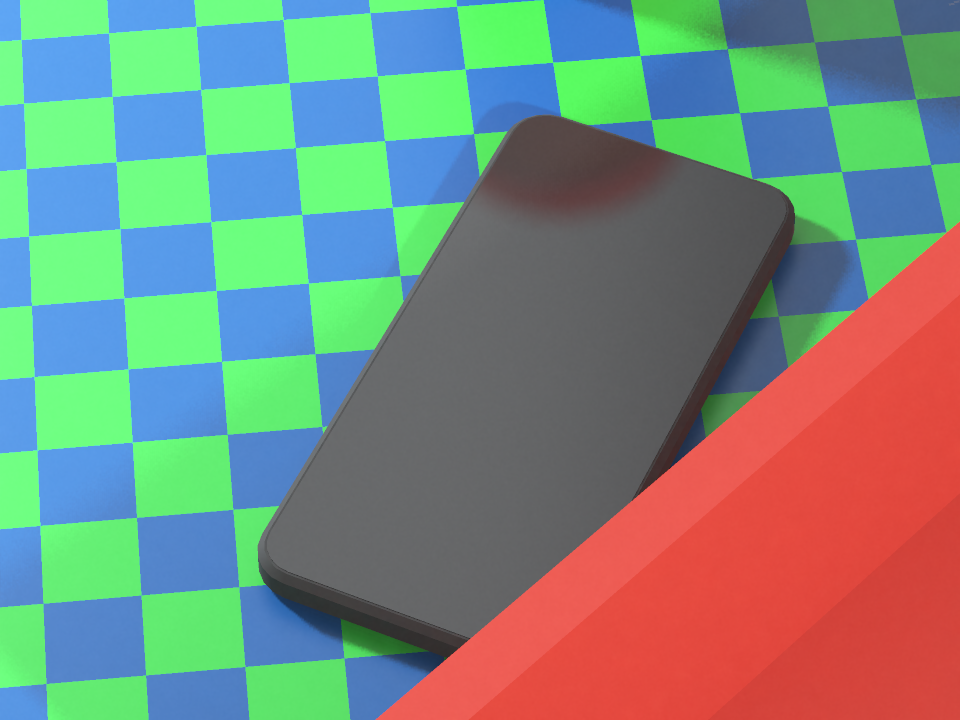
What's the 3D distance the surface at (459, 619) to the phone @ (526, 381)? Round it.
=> 6 centimeters
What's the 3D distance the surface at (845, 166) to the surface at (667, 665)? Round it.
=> 17 centimeters
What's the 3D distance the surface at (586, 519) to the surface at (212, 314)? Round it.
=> 10 centimeters
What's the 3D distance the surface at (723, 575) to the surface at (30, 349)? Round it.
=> 18 centimeters
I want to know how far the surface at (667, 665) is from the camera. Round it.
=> 79 centimeters
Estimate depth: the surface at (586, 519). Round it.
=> 85 centimeters
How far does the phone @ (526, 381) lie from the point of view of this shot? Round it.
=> 87 centimeters
